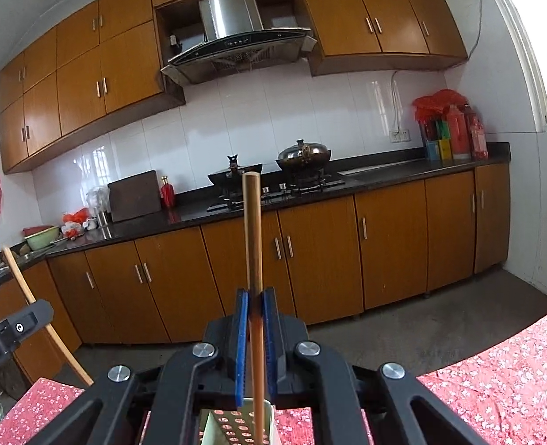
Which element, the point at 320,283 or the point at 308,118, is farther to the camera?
the point at 308,118

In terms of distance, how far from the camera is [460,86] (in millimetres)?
1482

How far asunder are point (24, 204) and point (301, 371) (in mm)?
2633

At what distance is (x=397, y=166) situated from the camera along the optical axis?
156.4 centimetres

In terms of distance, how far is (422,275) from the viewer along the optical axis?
1367 mm

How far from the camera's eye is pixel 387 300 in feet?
4.59

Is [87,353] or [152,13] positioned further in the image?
[87,353]

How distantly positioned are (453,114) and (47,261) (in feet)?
9.09

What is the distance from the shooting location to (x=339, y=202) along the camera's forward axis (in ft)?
4.14

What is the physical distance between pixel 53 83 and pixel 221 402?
215.3cm

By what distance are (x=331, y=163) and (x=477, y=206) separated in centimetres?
99.3

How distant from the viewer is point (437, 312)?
126.5 cm

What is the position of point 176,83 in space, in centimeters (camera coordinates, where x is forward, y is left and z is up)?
(149.7, 60.3, 88.5)

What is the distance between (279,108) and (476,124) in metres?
1.30

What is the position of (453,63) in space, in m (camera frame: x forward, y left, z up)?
(1.402, -1.327, 1.144)

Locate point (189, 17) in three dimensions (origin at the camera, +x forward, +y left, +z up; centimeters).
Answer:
(141.4, 54.1, 140.7)

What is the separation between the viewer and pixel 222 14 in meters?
1.26

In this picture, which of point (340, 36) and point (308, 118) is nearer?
point (340, 36)

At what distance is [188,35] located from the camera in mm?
1542

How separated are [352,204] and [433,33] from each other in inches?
52.56

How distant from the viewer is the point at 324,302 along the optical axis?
1.39 metres
